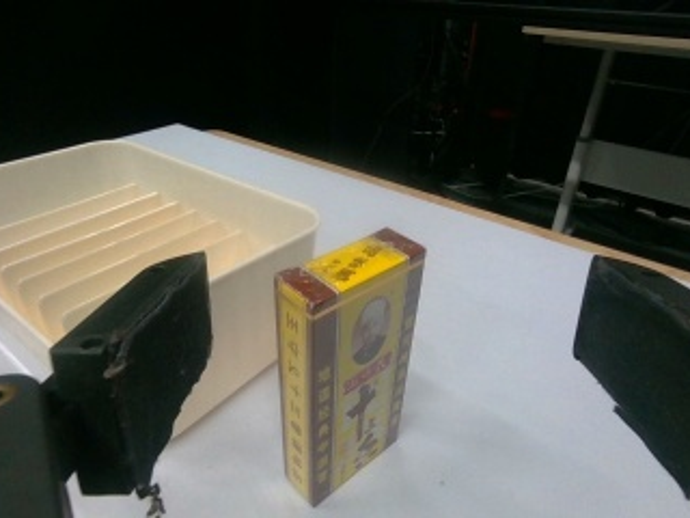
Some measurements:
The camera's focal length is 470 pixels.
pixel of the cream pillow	Can't see any cream pillow
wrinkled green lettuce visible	No
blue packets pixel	Blue packets not visible
point <223, 322> farther than the box @ <348, 361> by	4.9 cm
